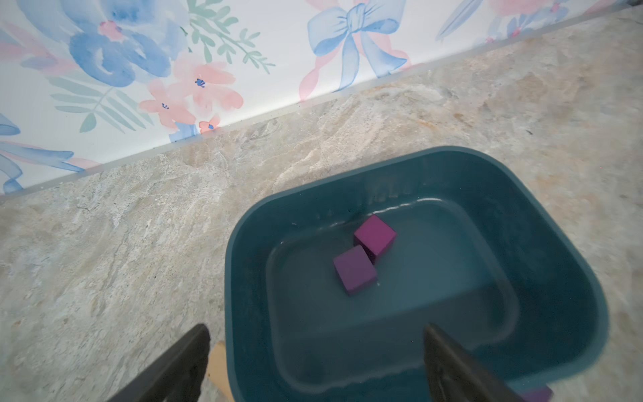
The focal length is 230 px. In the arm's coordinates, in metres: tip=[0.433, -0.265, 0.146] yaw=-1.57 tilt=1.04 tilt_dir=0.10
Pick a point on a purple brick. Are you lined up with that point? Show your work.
Purple brick: at (353, 267)
Spot straight below the gripper: (340, 343)
Offset right in the picture ~ 0.017 m
Offset up in the picture ~ 0.053 m
Picture right, in the arm's axes = (cos(yaw), sin(yaw)) = (cos(-1.57), sin(-1.57)) = (0.001, -1.000)
Picture up, in the arm's axes = (-sin(yaw), cos(yaw)) = (1.000, 0.001)
Move = offset right * picture right + offset up * picture up = 0.017 * (0.001, -1.000) + 0.053 * (1.000, 0.001) = (0.053, -0.017) m
Target = tip + move = (0.433, -0.265) + (0.053, -0.017) = (0.486, -0.282) m
Length of the move = sqrt(0.053**2 + (-0.017)**2) = 0.056 m
Lined up (within 0.02 m)? 0.056 >= 0.02, so no
